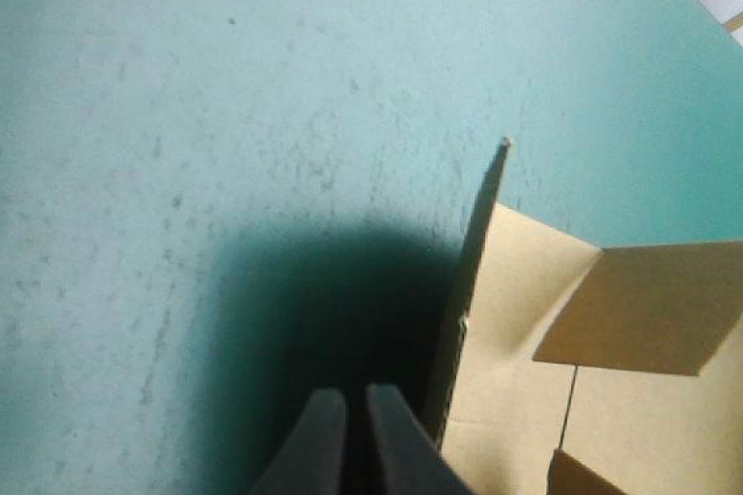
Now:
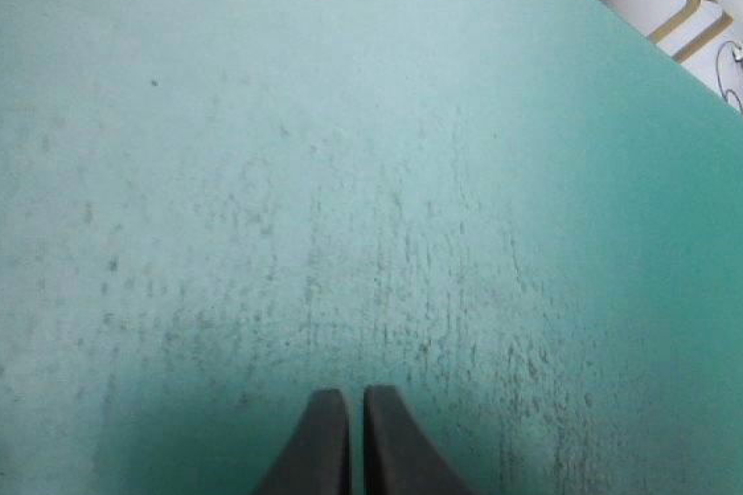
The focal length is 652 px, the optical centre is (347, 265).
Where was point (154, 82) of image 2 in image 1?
[231, 20]
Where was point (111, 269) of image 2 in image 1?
[175, 206]
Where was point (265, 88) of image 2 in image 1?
[339, 38]
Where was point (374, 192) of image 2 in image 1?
[437, 158]
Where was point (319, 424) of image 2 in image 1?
on the gripper
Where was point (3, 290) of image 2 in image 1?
[70, 214]
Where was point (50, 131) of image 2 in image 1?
[127, 59]
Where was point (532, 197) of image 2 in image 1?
[592, 181]
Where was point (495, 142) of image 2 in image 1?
[562, 120]
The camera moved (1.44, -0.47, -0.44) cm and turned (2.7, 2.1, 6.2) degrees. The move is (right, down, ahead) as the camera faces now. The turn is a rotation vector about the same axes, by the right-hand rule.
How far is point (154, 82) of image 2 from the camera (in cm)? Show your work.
Match in image 1: (231, 20)
Lens distortion: small
Corrected for the turn = (231, 20) rotated by (-2.7, -2.1, -6.2) degrees = (184, 68)
Parallax in x = 184 - 154 = 30 px
Pixels from centre = 184 - 347 = -163 px
Depth = (focal length × move right - pixels from centre × move ahead) / parallax = (652 × 1.44 - (-163) × (-0.44)) / 30 = (938.88 - 71.72) / 30 = 867.16 / 30 = 28.9 cm
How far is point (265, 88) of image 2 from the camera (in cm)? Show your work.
Match in image 1: (339, 38)
Lens distortion: small
Corrected for the turn = (339, 38) rotated by (-2.7, -2.1, -6.2) degrees = (293, 75)
Parallax in x = 293 - 265 = 28 px
Pixels from centre = 293 - 347 = -54 px
Depth = (focal length × move right - pixels from centre × move ahead) / parallax = (652 × 1.44 - (-54) × (-0.44)) / 28 = (938.88 - 23.76) / 28 = 915.12 / 28 = 32.7 cm
